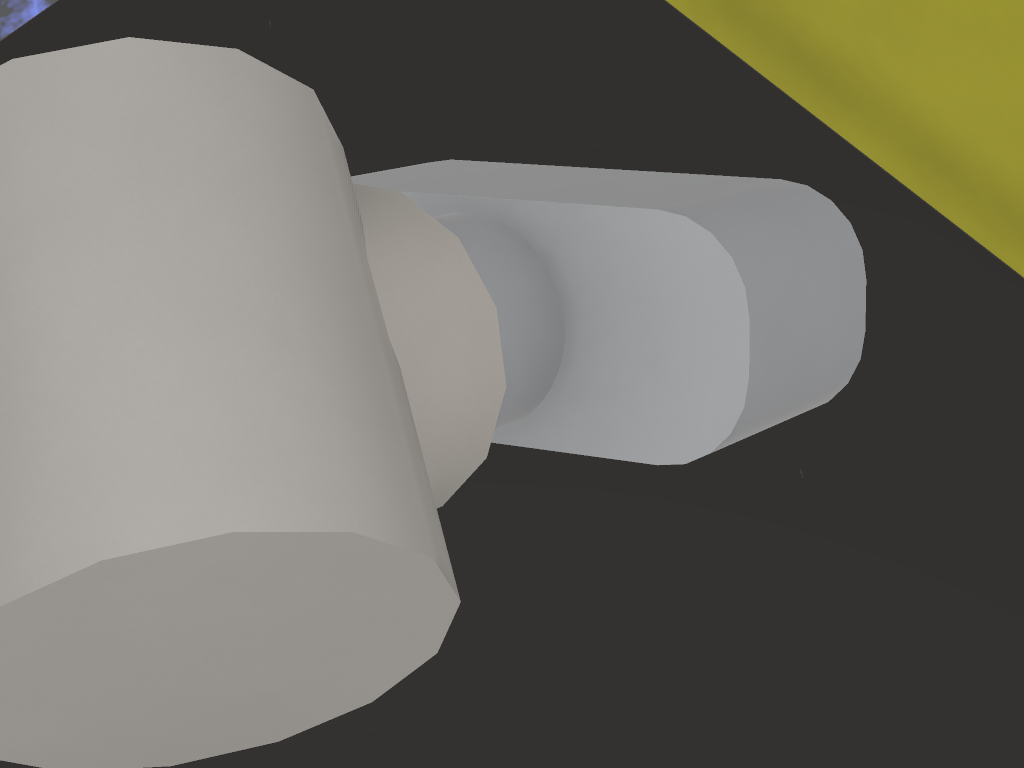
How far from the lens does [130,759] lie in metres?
0.47

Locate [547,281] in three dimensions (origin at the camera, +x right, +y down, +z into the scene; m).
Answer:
(0.008, -0.024, 0.536)

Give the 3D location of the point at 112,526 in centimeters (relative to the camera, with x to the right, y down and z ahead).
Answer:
(-6.8, 2.4, 39.3)

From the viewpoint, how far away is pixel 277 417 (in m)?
0.41

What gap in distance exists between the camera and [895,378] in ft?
3.62

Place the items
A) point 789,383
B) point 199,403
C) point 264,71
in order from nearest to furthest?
point 199,403
point 264,71
point 789,383

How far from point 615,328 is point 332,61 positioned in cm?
68.2

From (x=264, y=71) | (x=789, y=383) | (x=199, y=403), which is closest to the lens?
(x=199, y=403)

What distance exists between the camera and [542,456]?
1.08 m

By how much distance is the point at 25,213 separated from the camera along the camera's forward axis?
42.6 centimetres

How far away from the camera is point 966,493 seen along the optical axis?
3.519 feet

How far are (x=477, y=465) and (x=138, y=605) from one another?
11.4cm

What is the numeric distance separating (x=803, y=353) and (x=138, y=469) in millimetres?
195

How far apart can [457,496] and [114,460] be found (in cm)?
67.0

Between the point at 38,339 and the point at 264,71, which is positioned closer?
the point at 38,339

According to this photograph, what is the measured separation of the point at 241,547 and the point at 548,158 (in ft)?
2.56

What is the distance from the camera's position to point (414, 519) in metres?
0.42

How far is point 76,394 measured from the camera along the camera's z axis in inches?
15.96

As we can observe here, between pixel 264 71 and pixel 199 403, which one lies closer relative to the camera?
pixel 199 403

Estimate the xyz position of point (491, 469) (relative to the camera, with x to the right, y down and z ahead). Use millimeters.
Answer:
(-9, 40, 1074)

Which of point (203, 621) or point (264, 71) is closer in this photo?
point (203, 621)

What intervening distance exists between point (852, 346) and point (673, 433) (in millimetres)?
60

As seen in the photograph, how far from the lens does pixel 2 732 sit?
440 mm
